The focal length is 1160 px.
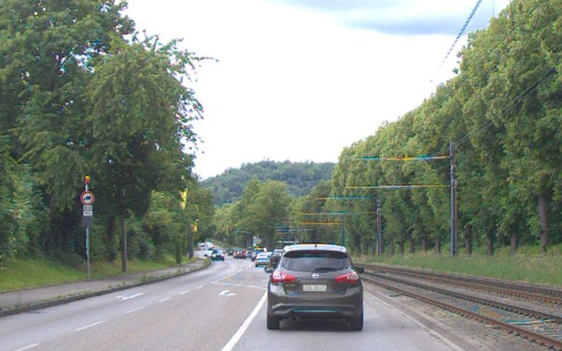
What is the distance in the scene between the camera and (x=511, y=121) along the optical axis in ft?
212

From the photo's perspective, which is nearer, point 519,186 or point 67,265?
point 67,265

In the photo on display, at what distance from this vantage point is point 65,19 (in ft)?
196

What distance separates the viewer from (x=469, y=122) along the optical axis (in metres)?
77.4

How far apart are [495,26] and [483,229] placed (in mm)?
18318

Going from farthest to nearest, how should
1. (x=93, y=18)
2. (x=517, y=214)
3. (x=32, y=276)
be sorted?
(x=517, y=214) → (x=93, y=18) → (x=32, y=276)

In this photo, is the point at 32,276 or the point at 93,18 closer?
the point at 32,276

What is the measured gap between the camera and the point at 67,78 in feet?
194

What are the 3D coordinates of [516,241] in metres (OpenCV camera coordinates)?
(14.76, 3.91, 72.11)

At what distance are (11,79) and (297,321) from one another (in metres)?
40.4

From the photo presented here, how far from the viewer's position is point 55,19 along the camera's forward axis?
2345 inches

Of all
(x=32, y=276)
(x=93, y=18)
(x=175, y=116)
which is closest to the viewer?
(x=32, y=276)

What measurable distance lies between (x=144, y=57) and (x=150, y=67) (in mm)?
1743

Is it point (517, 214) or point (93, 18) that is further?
point (517, 214)

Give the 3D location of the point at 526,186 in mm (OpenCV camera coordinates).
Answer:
(13127, 566, 61538)

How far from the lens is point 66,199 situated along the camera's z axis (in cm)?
5708

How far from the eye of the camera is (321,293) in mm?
20196

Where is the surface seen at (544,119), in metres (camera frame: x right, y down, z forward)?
(11.82, -2.39, 51.71)

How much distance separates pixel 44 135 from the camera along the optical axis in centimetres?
5540

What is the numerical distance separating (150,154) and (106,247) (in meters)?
15.0

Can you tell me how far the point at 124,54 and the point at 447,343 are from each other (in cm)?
4536

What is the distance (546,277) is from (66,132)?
24.8 m

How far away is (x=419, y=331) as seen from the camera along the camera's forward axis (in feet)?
67.6
